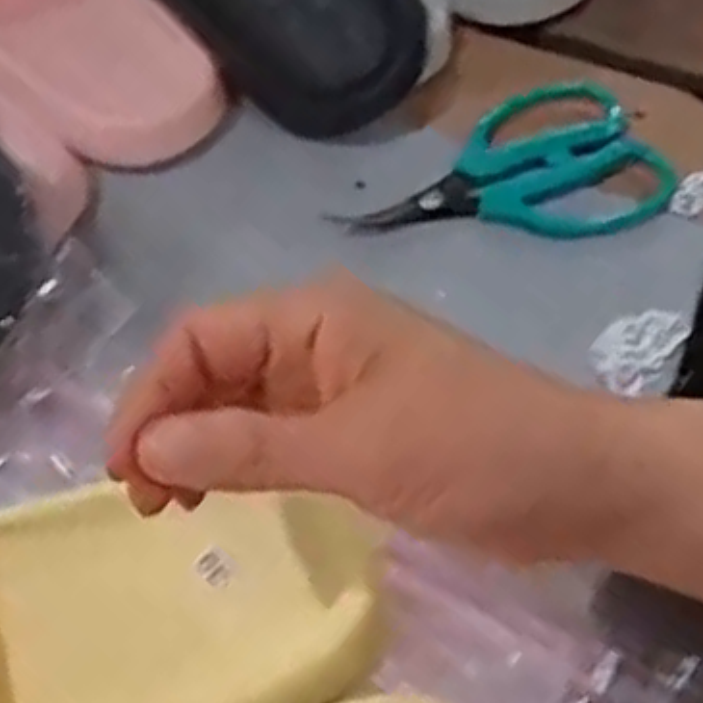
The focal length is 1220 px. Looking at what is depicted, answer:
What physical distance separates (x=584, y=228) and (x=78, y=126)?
223 mm

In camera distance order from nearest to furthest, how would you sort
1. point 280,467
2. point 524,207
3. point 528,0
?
point 280,467 → point 524,207 → point 528,0

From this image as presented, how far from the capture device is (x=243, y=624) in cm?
39.3

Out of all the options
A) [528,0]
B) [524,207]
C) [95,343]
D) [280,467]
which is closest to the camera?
[280,467]

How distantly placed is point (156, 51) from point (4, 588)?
0.27m

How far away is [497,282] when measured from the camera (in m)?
0.50

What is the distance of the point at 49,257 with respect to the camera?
1.507 feet

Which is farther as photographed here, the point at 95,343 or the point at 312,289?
the point at 95,343

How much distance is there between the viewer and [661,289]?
1.659 feet

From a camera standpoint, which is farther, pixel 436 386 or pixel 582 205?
pixel 582 205

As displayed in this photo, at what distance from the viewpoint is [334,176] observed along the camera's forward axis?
0.53 metres

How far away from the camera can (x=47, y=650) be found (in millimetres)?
380

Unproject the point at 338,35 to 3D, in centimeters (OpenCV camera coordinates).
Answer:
(-0.6, -14.0, 53.5)

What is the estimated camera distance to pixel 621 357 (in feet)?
1.58

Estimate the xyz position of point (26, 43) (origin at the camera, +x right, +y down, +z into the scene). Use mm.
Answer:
(-152, -144, 557)

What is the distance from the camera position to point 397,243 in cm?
51.3

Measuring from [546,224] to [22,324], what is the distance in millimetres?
222

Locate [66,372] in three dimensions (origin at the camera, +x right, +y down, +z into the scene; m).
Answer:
(-0.106, 0.008, 0.452)

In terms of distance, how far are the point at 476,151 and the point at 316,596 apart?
0.764 ft

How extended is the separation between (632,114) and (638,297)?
0.357 ft

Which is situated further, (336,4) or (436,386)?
(336,4)

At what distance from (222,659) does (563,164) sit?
26.9cm

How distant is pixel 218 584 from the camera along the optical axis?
1.302 ft
